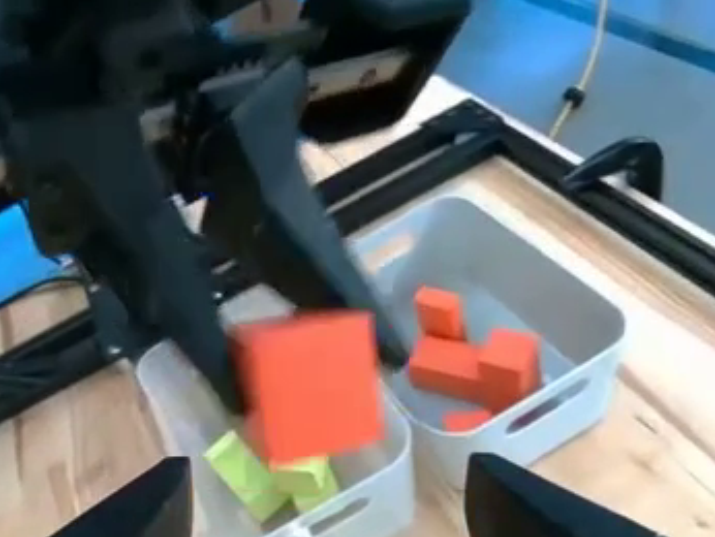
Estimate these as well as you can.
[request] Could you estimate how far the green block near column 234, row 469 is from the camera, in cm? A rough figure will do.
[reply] Roughly 49 centimetres.
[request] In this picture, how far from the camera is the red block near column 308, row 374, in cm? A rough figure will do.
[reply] Roughly 16 centimetres.
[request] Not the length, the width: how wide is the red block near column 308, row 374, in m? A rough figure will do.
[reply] Roughly 0.03 metres.
